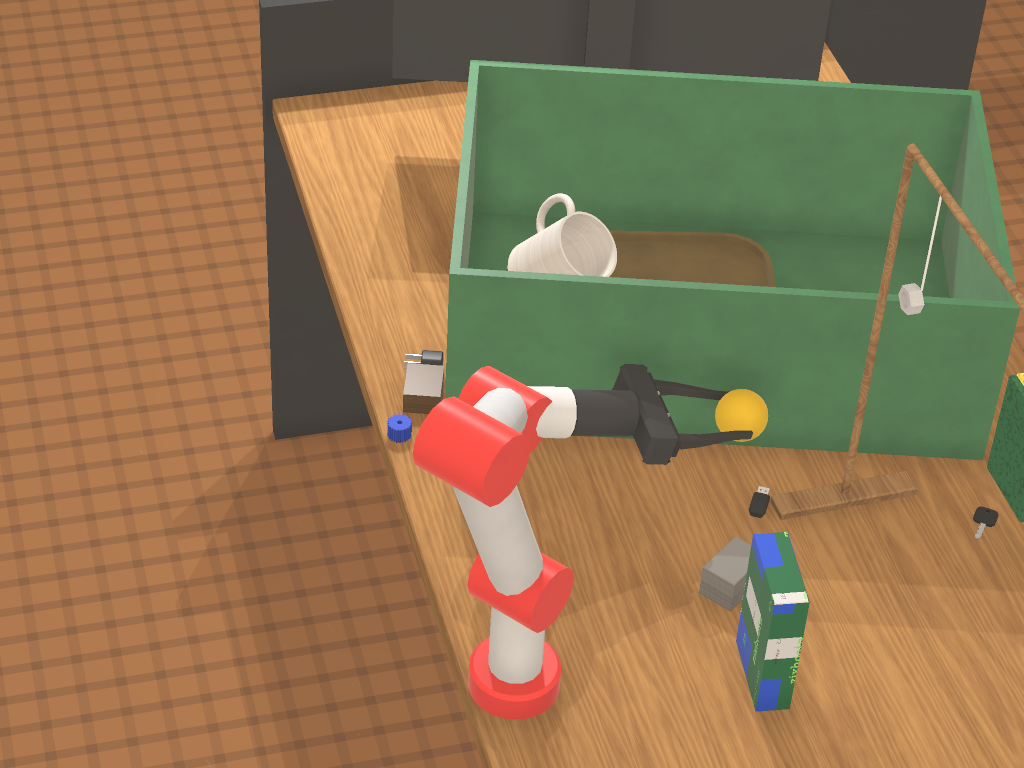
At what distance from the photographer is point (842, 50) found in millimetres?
3865

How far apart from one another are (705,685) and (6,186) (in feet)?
6.439

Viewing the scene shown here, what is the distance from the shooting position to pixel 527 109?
2797 mm

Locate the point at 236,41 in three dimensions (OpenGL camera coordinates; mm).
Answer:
(-497, 618, -4245)

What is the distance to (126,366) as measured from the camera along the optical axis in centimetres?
357.7

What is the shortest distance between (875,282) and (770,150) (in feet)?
0.668

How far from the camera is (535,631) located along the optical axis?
2220 millimetres

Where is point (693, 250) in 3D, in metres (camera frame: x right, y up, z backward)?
(0.221, 0.162, -2.861)

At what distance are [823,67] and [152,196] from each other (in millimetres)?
1247

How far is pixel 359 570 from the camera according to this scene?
3281 millimetres

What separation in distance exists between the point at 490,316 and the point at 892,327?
426 millimetres

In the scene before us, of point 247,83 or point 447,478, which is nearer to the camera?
point 447,478

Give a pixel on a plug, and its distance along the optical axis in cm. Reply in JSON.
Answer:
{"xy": [759, 502], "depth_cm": 253.5}

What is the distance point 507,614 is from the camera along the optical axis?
2.221m

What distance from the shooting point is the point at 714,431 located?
2602 millimetres

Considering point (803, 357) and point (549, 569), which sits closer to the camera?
point (549, 569)

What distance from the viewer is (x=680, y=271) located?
283.0 cm

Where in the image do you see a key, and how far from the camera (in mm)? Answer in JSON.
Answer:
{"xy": [984, 519], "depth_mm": 2539}

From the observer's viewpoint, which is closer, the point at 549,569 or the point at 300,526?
the point at 549,569
